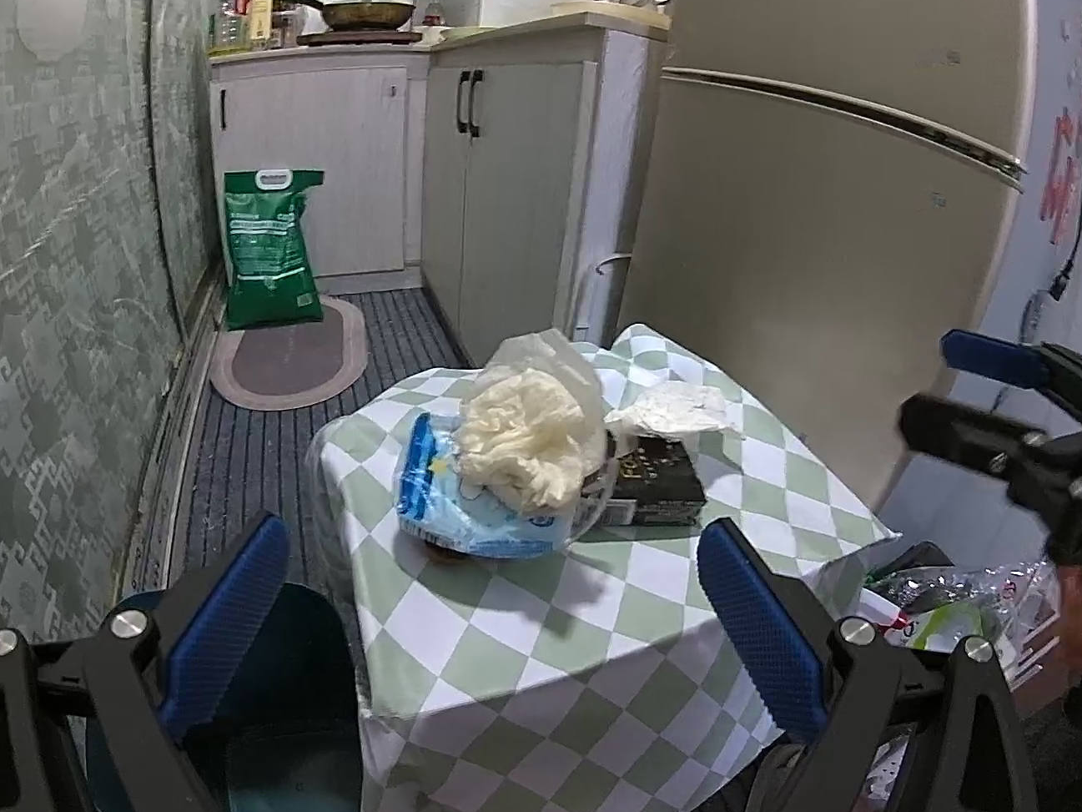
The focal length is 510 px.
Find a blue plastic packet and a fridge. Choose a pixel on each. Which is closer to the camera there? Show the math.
Blue plastic packet: at (460, 498), depth ≈ 21.6 cm
Fridge: at (827, 156), depth ≈ 30.6 cm
Comparison: 21.6 < 30.6
Closer: blue plastic packet
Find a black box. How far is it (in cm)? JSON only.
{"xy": [661, 481], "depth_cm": 24.7}
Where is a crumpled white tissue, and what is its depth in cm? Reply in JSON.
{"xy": [669, 406], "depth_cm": 29.8}
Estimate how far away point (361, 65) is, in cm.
114.2
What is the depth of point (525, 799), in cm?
17.6
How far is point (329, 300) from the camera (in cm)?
144.7
